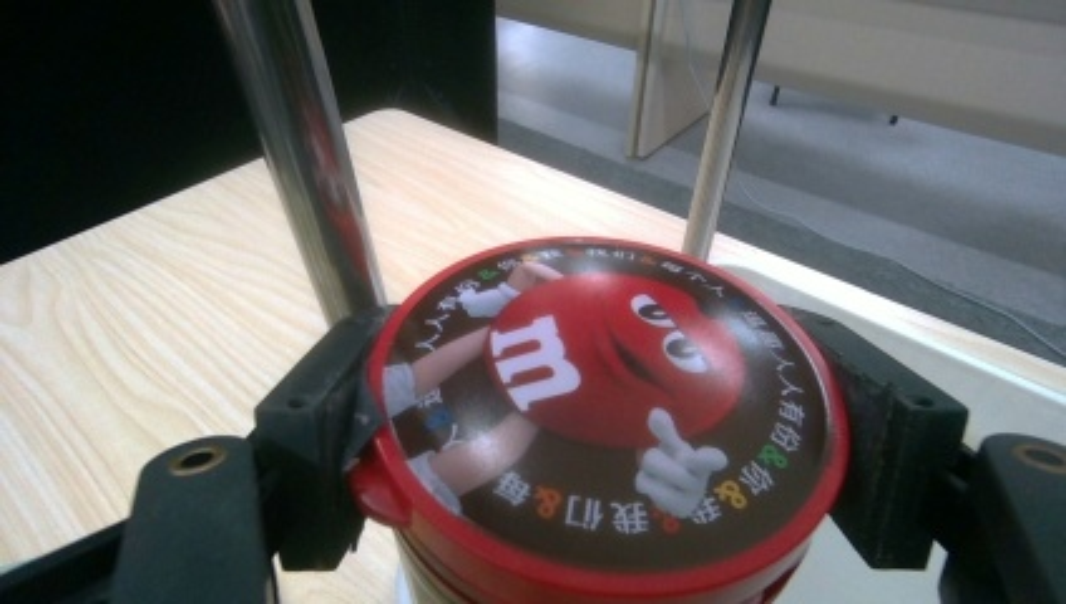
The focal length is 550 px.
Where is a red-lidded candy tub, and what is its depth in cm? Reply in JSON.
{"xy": [602, 388], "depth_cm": 7.4}
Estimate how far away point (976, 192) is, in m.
1.68
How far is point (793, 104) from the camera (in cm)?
214.6
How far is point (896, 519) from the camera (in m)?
0.07
